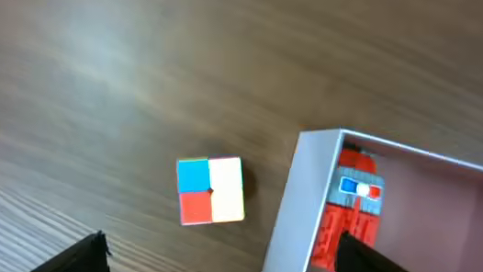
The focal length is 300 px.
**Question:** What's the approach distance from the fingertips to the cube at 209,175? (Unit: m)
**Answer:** 0.138

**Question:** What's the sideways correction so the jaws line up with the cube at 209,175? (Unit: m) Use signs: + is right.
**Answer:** -0.011

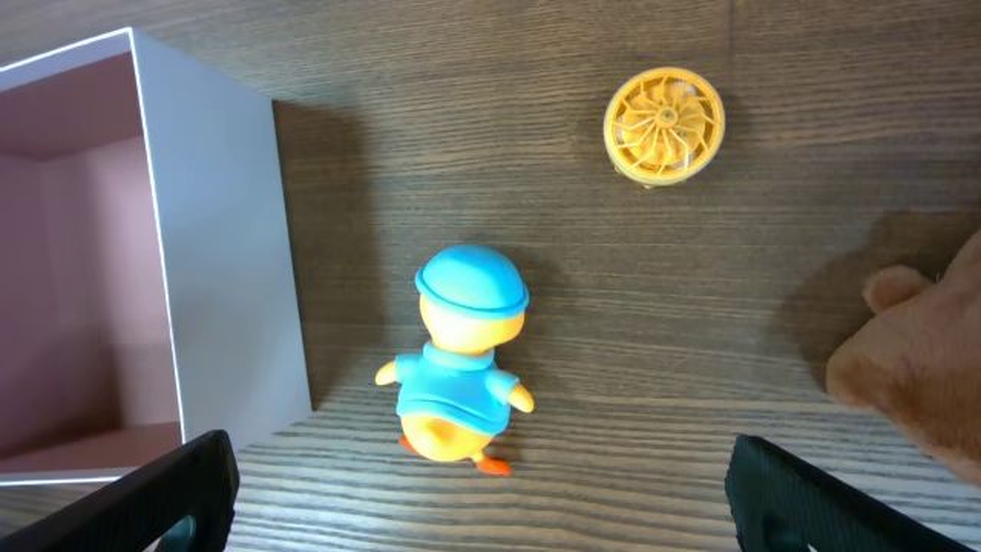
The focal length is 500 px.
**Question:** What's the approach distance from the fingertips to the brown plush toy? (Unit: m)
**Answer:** 0.078

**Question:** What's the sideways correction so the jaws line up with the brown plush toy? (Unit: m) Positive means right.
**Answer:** 0.152

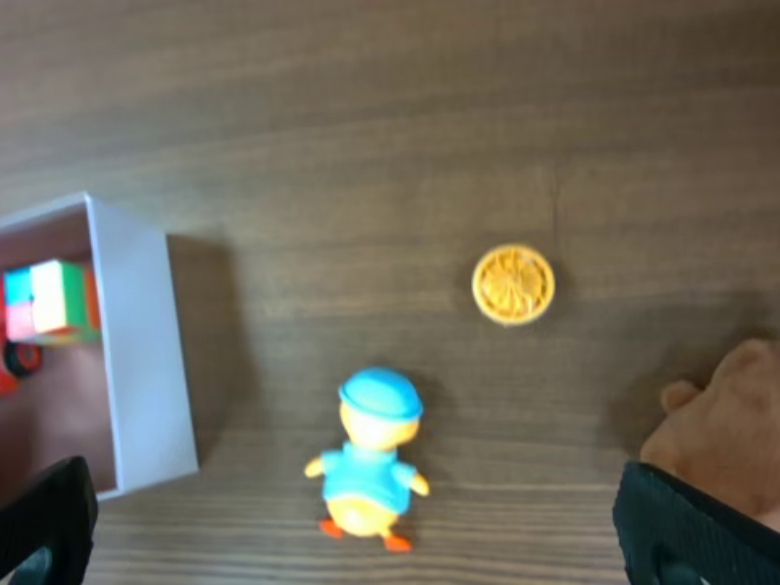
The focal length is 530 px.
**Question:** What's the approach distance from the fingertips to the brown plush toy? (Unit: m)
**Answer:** 0.132

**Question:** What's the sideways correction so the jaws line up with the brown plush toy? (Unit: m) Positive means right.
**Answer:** 0.199

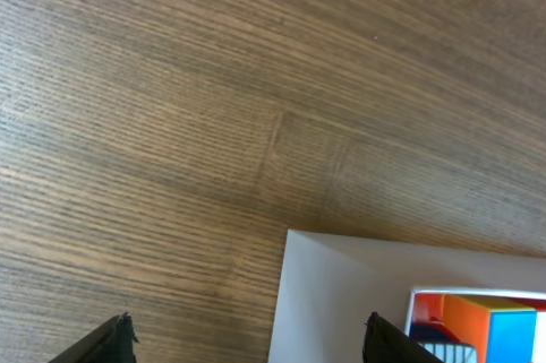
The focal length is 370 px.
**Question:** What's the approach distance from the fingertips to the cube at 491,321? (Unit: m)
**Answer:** 0.042

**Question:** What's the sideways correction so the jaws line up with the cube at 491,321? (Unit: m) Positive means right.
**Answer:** 0.098

